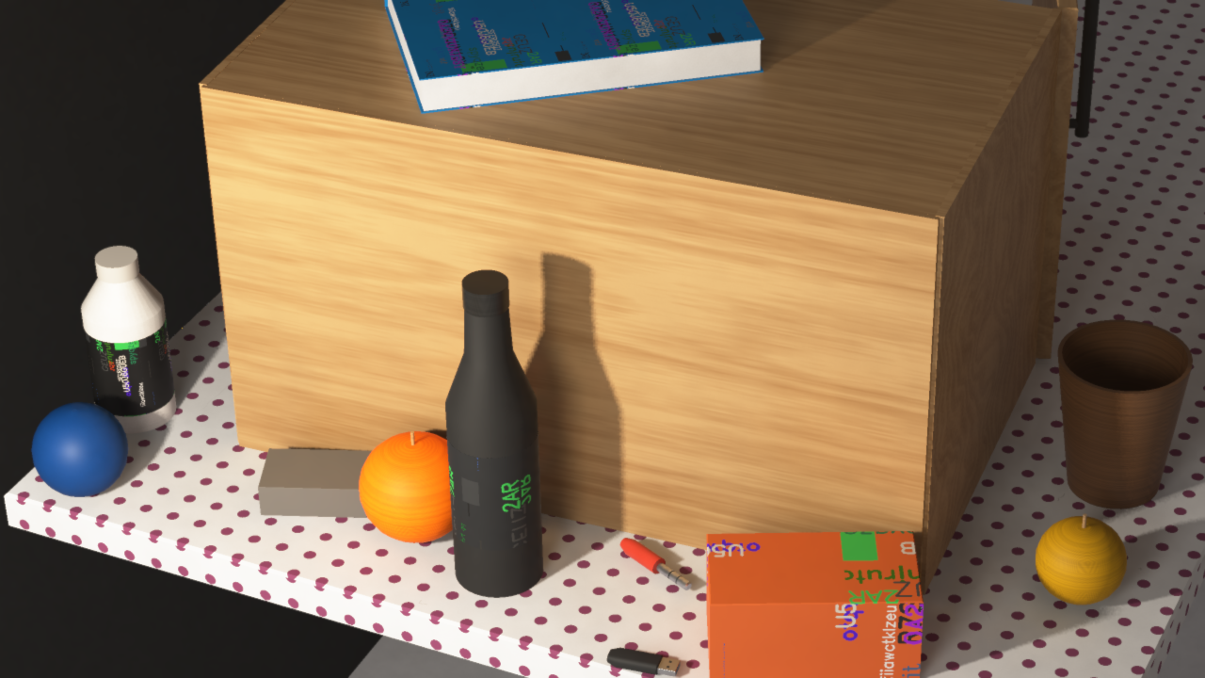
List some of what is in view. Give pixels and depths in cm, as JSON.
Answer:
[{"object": "cup", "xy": [1119, 409], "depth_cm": 195.9}]

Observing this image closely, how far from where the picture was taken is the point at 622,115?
1.897m

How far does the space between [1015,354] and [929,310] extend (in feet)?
0.943

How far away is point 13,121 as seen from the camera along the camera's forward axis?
233.0 cm

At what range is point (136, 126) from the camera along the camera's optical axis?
2501 mm

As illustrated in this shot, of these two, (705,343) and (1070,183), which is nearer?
(705,343)

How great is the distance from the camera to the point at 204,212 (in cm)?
264.0

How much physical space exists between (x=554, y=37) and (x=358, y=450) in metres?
0.337

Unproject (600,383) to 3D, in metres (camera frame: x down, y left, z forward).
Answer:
(0.030, 0.002, 1.948)

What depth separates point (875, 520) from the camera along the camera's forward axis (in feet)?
6.304

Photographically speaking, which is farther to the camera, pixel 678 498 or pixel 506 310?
pixel 678 498

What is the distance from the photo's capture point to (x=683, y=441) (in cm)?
194.7

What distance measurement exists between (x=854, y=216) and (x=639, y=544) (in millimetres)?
307

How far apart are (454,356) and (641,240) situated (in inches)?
7.22

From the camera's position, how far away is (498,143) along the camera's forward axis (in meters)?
1.874

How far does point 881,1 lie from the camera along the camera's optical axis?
6.646 feet

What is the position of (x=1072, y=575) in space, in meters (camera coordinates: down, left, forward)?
(0.154, -0.307, 1.901)
